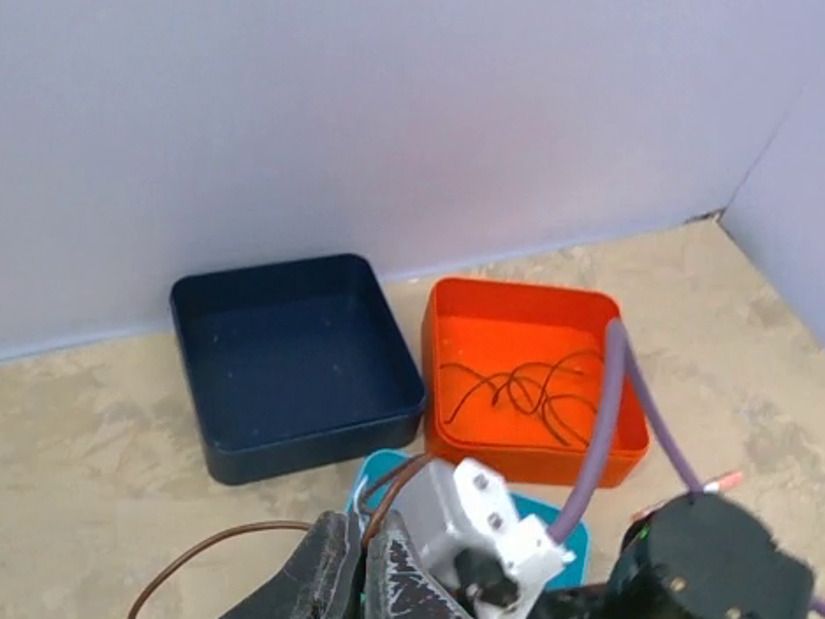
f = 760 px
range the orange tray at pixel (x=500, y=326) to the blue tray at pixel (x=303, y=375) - 8 in
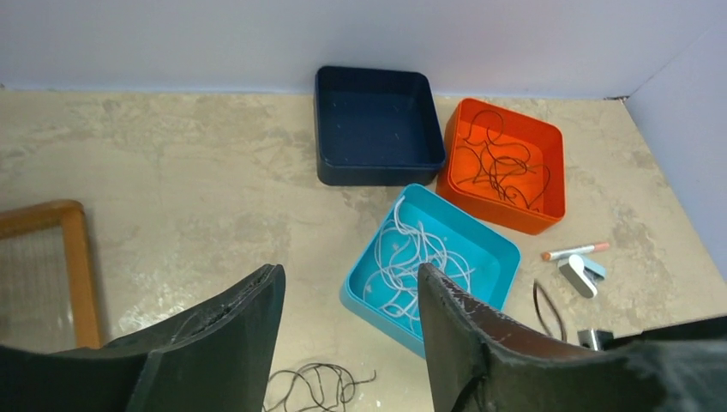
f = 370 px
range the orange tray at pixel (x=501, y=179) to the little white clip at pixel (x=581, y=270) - 7 in
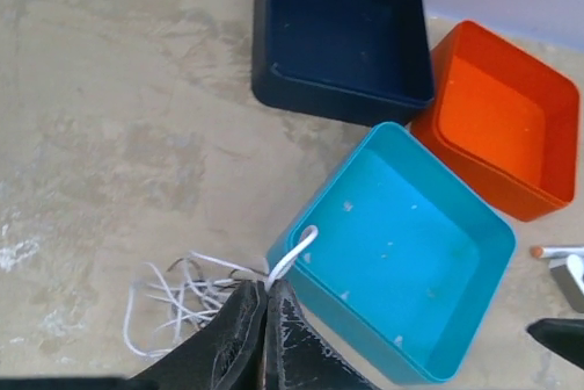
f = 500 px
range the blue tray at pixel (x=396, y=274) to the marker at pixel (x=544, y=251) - 8 in
